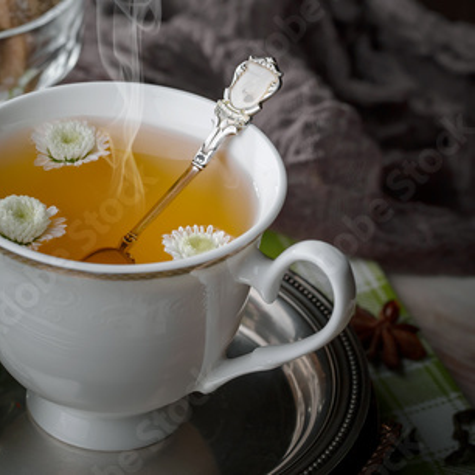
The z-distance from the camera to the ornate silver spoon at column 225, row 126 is 38.4 cm.
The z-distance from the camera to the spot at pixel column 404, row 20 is 61.1 cm.
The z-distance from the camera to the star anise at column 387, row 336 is 45.9 cm.
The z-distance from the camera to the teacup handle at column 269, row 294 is 36.1 cm.
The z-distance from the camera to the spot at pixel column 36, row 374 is 37.2 cm.
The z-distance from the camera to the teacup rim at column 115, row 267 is 33.6 cm.
